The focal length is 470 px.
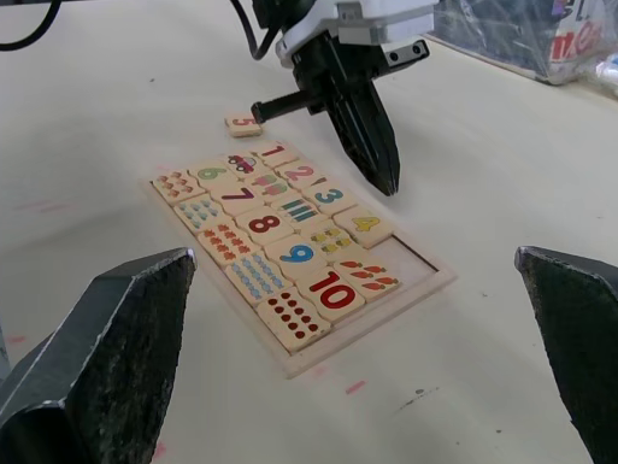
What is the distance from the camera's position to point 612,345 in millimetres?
70

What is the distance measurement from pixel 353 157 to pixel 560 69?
348mm

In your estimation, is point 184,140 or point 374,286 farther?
point 184,140

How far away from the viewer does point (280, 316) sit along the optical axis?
25.5 cm

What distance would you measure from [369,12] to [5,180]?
0.285 metres

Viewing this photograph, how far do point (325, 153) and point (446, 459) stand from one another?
0.258 metres

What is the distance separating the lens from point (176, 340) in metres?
0.091

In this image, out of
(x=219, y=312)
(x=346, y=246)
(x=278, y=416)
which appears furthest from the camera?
(x=346, y=246)

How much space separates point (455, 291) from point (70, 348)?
0.251 meters

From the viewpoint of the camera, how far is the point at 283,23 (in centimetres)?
31.6

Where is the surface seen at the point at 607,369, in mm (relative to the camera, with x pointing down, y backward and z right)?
(21, -71, 46)

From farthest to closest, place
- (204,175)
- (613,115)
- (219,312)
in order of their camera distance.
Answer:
(613,115) > (204,175) > (219,312)

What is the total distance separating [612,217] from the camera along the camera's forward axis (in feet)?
1.148

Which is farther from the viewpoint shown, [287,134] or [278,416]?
[287,134]

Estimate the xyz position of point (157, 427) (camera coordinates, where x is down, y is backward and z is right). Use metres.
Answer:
(0.033, -0.080, -0.026)

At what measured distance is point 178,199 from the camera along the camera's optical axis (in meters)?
0.331

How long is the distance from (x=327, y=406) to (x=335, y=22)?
0.202m

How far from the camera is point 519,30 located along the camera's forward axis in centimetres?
54.8

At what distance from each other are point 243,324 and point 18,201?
195 mm

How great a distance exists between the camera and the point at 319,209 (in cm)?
33.1

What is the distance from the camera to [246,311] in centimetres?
25.8

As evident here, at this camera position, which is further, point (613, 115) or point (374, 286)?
point (613, 115)

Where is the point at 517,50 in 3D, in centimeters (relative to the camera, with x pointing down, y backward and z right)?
(-21.7, -55.8, 24.9)
